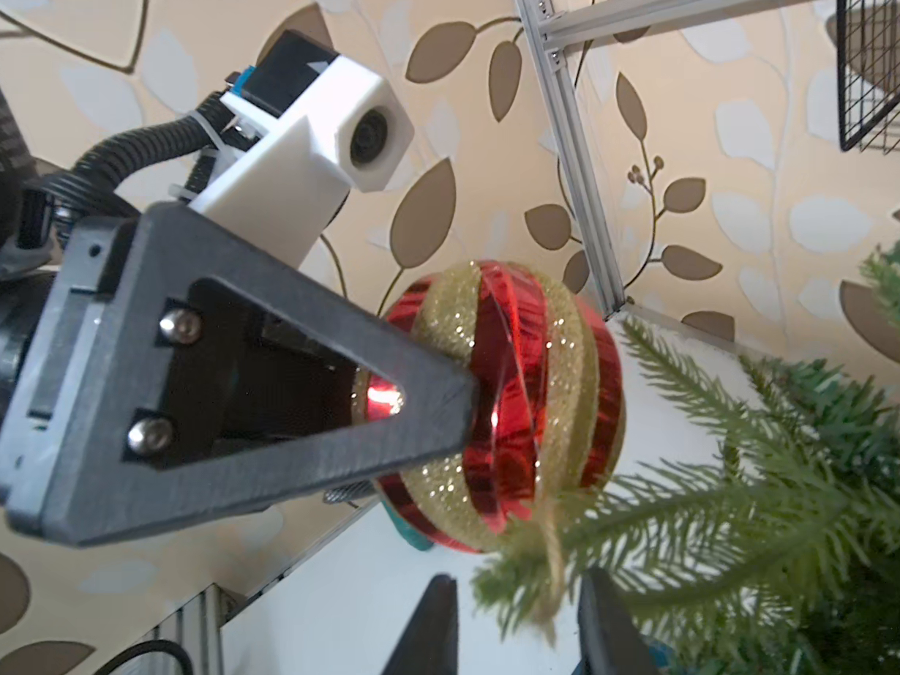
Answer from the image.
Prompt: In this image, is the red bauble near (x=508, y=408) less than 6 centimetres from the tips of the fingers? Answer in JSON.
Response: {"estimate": true}

